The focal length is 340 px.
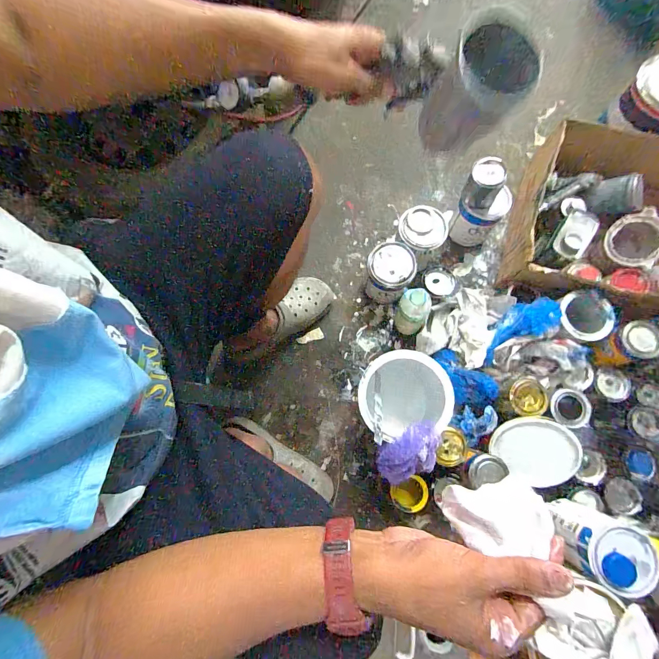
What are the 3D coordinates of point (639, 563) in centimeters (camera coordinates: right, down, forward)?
(47.3, 35.7, 50.6)

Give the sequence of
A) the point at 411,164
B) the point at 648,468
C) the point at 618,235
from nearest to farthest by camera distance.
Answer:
the point at 648,468 < the point at 618,235 < the point at 411,164

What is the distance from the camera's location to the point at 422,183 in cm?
95.6

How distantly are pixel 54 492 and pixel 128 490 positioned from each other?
14.9cm

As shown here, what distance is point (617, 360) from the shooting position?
2.315 ft

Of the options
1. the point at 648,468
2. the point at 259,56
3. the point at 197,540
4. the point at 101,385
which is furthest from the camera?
the point at 648,468

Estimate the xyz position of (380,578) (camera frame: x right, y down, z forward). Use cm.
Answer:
(3.8, 18.5, 24.4)

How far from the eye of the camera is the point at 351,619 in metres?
0.24

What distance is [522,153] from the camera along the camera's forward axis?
0.92 m

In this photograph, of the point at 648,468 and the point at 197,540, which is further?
the point at 648,468

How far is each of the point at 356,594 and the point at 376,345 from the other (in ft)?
1.94

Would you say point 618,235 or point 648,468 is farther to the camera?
point 618,235

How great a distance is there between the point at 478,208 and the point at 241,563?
0.76 meters

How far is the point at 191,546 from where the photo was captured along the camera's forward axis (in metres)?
0.29

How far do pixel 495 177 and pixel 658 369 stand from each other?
506 mm

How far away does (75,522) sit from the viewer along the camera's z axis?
0.21 meters

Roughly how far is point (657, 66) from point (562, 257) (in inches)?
18.40

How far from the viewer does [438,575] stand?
23.5 cm

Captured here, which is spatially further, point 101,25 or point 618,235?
point 618,235

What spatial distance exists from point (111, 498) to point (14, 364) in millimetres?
208

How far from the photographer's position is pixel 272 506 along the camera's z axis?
1.250 ft

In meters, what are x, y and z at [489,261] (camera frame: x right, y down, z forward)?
(0.404, -0.172, 0.856)

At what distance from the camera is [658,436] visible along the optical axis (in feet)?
2.12
